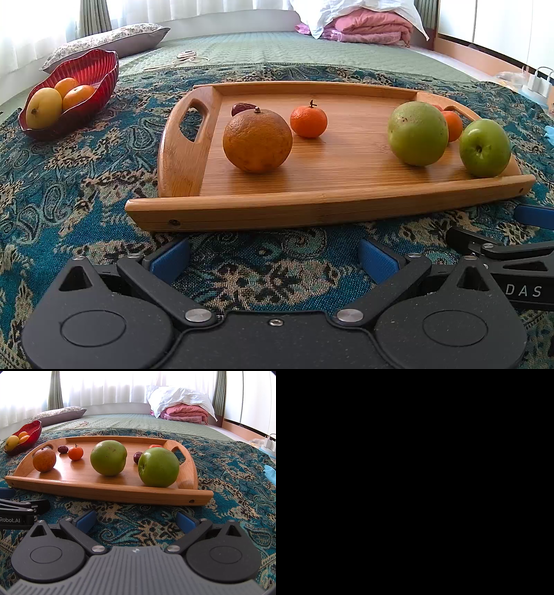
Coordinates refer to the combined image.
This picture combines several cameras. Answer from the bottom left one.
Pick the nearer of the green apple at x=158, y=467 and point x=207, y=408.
green apple at x=158, y=467
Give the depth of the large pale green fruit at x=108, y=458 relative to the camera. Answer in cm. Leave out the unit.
18.1
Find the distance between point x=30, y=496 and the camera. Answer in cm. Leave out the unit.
16.3
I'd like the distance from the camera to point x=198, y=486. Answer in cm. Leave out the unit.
20.4
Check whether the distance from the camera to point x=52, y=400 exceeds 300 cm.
No
